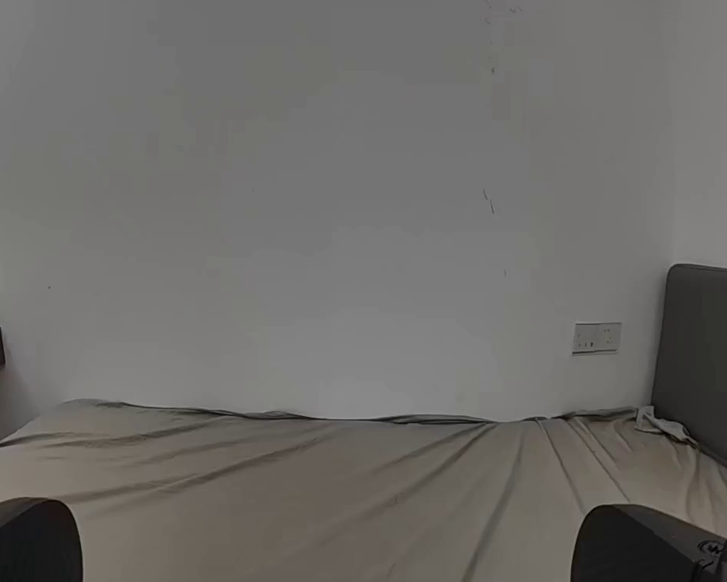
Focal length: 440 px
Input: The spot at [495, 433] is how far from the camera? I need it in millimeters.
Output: Depth: 1196 millimeters.
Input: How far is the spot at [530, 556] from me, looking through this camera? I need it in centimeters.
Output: It's about 66.7 centimeters away.
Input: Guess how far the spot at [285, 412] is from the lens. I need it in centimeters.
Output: It's roughly 126.7 centimeters from the lens.
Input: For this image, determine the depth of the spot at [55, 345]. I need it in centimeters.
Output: Depth: 121.2 centimeters.
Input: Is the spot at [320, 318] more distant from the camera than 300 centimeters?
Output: No.
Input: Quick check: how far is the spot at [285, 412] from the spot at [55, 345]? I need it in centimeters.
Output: Somewhere around 80.9 centimeters.
